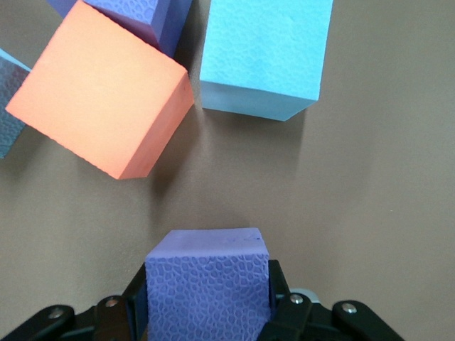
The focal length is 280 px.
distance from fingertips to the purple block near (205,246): 3.1 centimetres
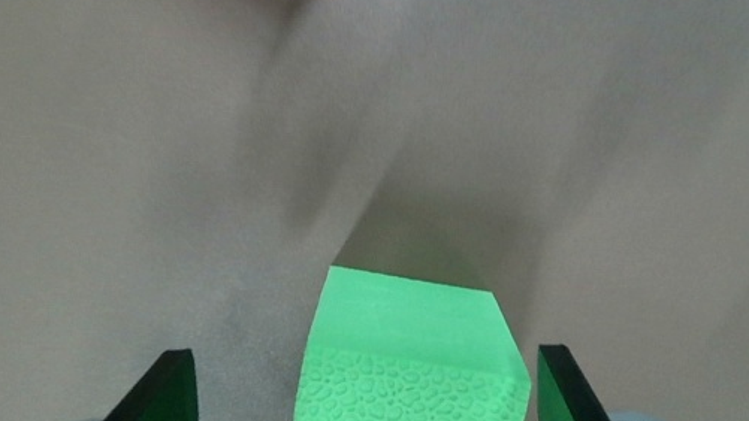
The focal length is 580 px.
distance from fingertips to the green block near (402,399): 1.7 centimetres
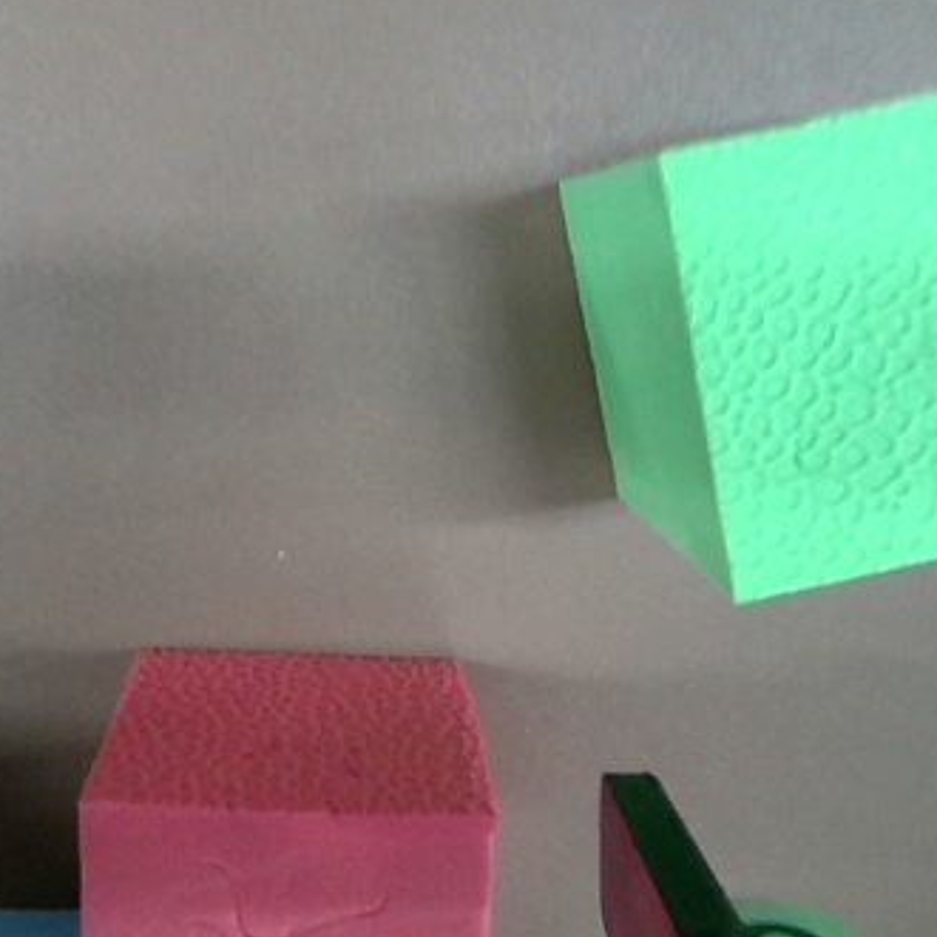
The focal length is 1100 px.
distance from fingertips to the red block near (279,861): 1.8 centimetres
